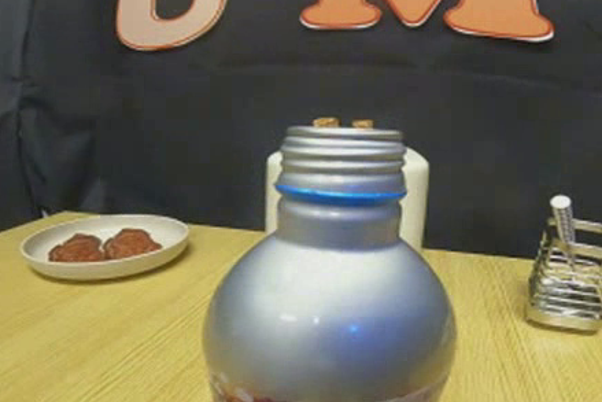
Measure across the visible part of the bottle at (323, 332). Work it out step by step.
Physical span ≈ 6.6 cm
Edge pixels: (203, 332), (454, 332)
Span in the image = 454 − 203 = 251 px
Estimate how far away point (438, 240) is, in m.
0.682
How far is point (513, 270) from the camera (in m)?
0.491
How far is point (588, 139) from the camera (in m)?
0.542
